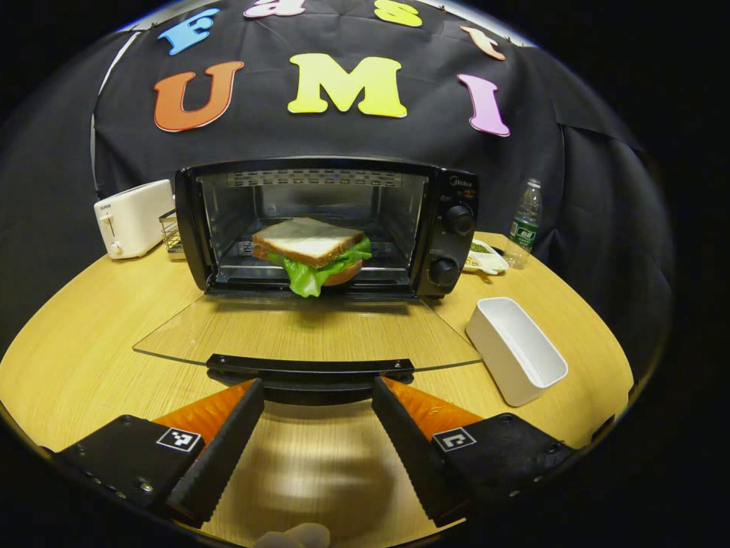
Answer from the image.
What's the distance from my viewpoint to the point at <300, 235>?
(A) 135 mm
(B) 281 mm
B
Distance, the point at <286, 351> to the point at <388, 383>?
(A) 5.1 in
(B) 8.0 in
A
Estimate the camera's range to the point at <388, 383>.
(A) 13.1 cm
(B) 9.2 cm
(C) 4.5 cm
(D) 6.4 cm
A
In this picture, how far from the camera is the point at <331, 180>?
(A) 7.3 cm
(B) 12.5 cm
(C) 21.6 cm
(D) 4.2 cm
C
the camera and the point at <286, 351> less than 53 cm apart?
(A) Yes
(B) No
A
